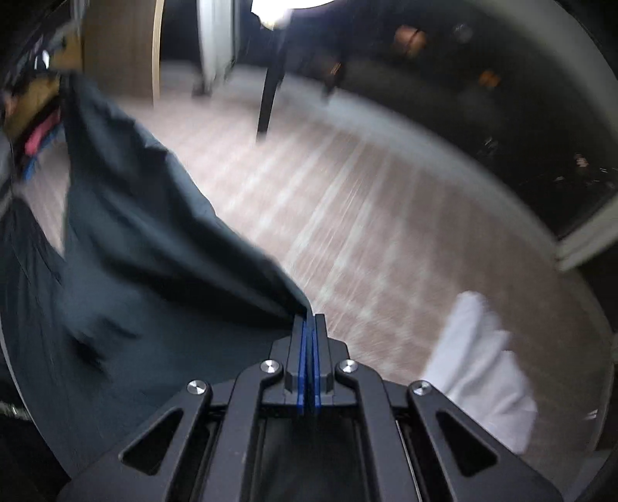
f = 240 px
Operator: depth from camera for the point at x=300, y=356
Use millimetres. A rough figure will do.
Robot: Roughly 85 millimeters from the viewpoint.
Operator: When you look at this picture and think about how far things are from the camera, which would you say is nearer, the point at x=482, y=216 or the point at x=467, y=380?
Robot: The closer one is the point at x=467, y=380.
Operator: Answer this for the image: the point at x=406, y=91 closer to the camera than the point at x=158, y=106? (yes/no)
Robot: Yes
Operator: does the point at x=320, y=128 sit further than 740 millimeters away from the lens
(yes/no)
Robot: No
